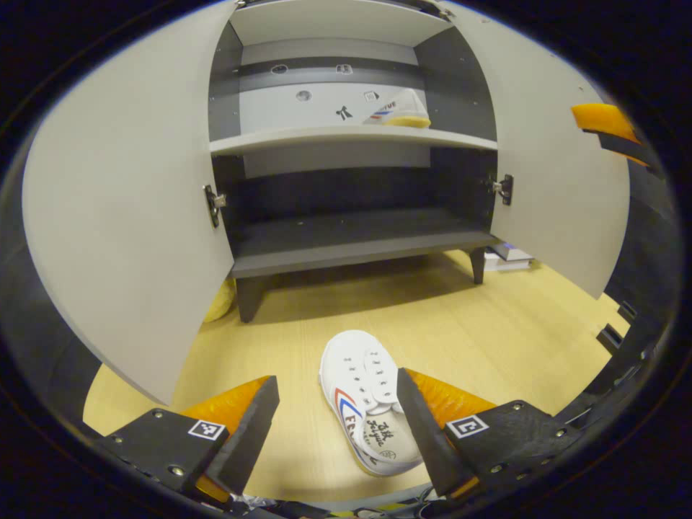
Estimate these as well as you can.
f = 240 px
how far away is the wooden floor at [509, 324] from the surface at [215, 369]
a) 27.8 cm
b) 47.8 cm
b) 47.8 cm
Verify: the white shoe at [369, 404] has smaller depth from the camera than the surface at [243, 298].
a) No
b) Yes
b) Yes
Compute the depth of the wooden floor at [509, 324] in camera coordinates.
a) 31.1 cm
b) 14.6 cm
a) 31.1 cm
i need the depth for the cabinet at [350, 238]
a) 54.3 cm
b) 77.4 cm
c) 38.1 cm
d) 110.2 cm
c) 38.1 cm
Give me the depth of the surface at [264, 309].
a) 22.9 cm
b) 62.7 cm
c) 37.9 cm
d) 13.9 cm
c) 37.9 cm
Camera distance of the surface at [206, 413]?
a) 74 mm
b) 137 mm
a) 74 mm
